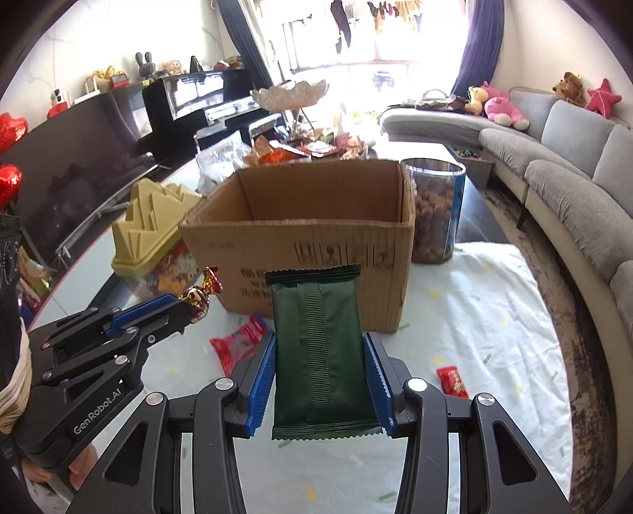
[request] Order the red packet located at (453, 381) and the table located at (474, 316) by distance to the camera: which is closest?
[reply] the red packet
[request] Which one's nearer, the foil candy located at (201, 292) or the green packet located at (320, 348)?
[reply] the green packet
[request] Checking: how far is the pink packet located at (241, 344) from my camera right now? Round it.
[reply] 26 cm
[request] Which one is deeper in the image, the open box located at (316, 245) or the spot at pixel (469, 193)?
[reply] the spot at pixel (469, 193)
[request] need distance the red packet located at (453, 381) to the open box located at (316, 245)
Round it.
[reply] 19 cm
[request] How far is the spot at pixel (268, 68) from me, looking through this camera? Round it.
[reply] 184 cm
